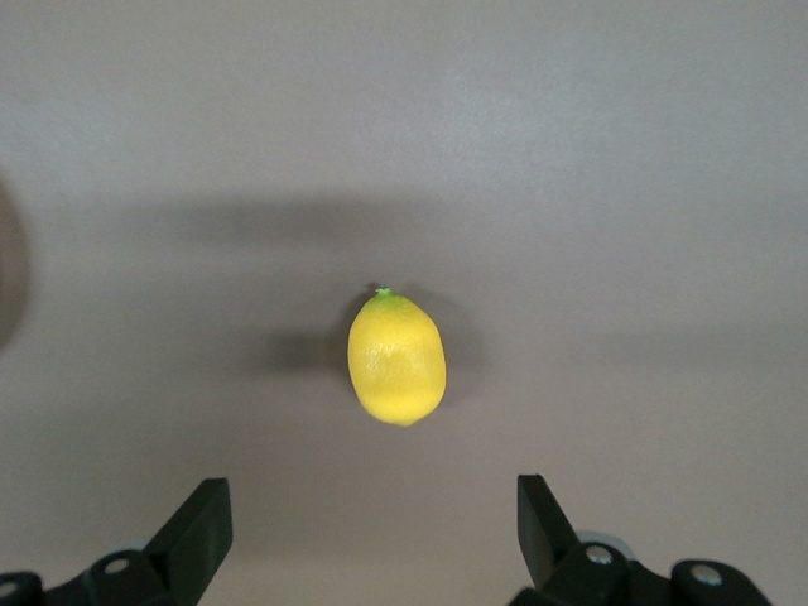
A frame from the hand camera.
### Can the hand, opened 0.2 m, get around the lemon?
Yes.

